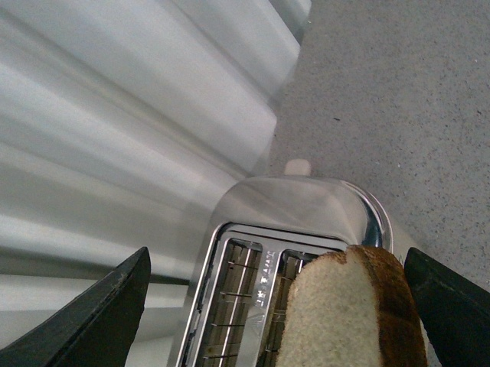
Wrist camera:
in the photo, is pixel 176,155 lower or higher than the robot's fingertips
higher

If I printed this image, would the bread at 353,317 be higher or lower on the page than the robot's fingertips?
lower

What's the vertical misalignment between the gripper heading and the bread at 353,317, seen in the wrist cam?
down by 1.6 centimeters

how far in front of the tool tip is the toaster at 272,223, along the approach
11.0 centimeters

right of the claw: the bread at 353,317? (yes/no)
yes

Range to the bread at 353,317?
9.8 centimeters

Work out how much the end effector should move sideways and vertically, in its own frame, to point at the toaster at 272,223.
right by 1.2 centimeters, then down by 7.0 centimeters

